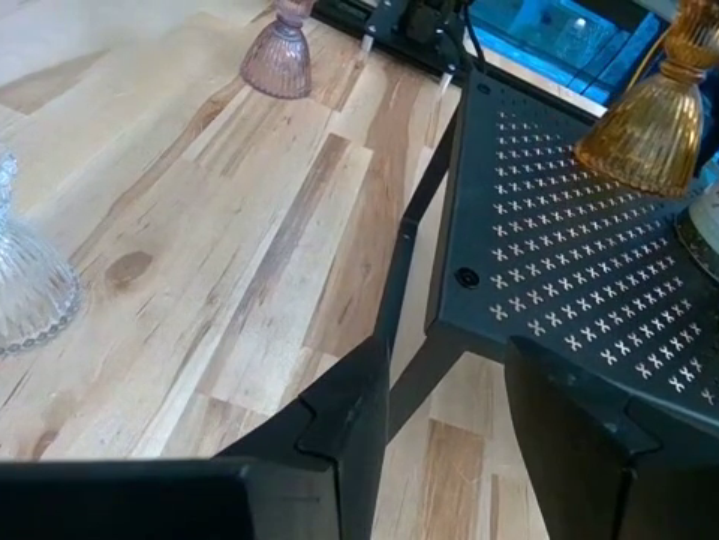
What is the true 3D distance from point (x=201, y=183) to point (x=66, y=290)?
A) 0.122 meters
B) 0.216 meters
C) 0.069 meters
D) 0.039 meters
A)
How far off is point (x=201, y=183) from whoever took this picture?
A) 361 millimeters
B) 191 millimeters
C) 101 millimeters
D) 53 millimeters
A)
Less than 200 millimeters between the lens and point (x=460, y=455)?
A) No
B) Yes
A)
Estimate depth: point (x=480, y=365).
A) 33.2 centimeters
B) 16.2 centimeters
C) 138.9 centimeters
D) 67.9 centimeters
A)
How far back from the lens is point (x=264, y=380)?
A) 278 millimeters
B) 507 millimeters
A)
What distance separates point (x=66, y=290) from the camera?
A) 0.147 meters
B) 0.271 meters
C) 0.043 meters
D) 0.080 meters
B)
